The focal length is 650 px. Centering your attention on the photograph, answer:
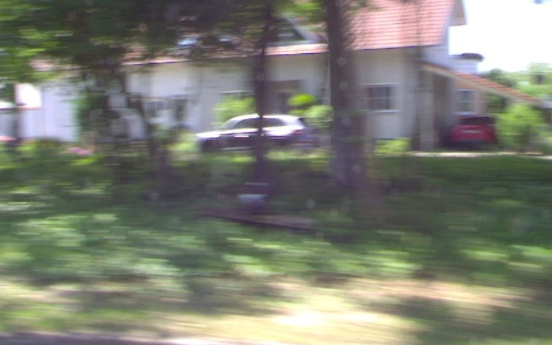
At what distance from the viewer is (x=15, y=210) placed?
10.3 meters

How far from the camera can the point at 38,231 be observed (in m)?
8.01

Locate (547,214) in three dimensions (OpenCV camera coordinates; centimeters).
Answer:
(360, 53, 861)

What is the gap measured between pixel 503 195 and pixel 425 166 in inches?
126

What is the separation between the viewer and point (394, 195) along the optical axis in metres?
10.7

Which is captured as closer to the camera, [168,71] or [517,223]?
[517,223]

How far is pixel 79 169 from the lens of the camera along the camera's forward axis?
1683 cm

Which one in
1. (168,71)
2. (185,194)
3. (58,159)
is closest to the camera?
(185,194)

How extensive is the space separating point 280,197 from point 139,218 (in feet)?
8.54

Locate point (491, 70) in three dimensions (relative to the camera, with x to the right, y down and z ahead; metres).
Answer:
(12.42, -5.63, 37.17)

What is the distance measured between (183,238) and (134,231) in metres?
0.60

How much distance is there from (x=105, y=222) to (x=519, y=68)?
227 feet

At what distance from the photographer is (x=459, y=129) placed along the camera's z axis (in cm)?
2661

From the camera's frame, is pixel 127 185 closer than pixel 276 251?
No

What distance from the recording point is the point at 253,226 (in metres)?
8.26

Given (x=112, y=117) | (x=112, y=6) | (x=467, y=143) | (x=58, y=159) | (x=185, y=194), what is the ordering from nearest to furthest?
(x=112, y=6)
(x=185, y=194)
(x=112, y=117)
(x=58, y=159)
(x=467, y=143)

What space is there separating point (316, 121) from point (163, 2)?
1536 cm

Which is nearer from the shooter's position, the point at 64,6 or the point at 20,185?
the point at 64,6

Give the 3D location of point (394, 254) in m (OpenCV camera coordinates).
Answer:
(1.16, 0.77, 6.43)

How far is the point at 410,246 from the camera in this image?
640cm

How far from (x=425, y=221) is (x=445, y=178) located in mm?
4826

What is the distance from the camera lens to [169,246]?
684 centimetres

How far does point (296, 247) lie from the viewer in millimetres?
6283
